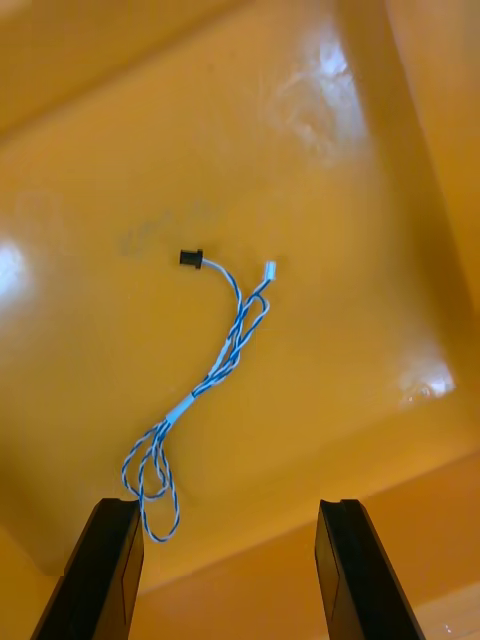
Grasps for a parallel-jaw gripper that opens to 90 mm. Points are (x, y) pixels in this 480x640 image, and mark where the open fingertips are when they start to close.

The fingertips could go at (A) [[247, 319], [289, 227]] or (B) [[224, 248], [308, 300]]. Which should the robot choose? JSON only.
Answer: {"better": "B", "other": "slips"}

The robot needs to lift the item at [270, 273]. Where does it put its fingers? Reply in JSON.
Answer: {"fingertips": [[214, 257], [310, 303]]}

